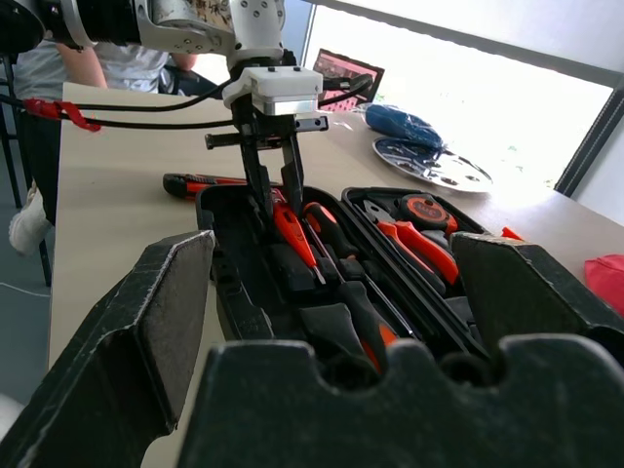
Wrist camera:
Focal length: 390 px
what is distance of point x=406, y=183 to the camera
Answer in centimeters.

55.6 centimeters

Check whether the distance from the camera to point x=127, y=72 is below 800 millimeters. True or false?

false

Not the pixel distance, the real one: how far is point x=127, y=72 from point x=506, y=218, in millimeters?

1087 millimeters

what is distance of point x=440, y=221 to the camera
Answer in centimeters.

40.3 centimeters

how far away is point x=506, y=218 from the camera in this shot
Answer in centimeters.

54.7 centimeters

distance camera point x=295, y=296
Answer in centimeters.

27.5 centimeters

